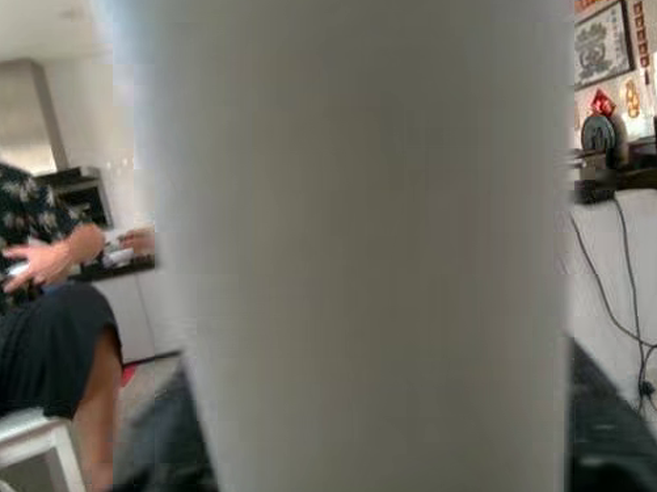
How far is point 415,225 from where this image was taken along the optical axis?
0.051m

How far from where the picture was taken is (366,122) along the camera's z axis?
0.159 ft

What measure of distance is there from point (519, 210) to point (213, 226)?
0.031 m

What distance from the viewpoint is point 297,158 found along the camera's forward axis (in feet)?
0.164

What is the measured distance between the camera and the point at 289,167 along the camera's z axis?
1.98 inches

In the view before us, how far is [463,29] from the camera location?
0.047m

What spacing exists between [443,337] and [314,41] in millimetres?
31

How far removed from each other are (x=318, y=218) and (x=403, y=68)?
16mm

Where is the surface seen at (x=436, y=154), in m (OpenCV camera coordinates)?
(0.010, -0.009, 0.049)

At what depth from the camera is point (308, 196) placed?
51 mm

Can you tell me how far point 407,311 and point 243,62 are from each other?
0.029m

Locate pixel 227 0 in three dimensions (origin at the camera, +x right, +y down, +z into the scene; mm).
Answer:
(-9, -22, 47)

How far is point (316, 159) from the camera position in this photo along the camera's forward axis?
0.163 feet

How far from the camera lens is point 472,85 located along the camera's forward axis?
4.8 cm

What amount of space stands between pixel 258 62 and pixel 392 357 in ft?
0.104

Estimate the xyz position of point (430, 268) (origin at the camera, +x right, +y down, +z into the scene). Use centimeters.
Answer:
(1.0, 0.2, 5.2)

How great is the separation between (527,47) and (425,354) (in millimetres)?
31

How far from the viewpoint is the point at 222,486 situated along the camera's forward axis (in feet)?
0.203
